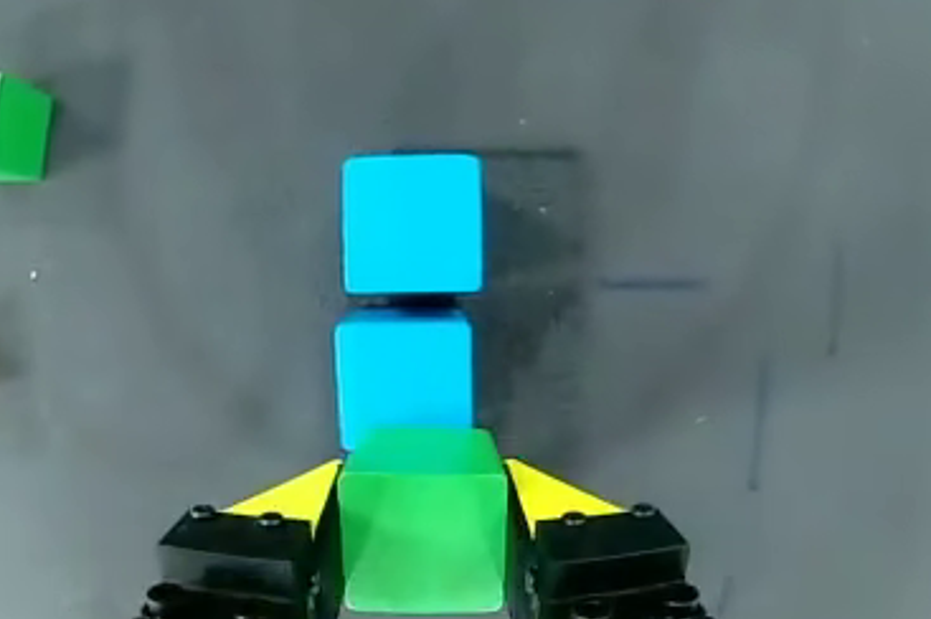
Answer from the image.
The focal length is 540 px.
**Question:** farther from camera: the green cube located at [422, 493] or the blue cube located at [412, 209]?
**Answer:** the blue cube

**Question:** Tell me how wide the blue cube located at [412, 209] is.
**Answer:** 2.9cm

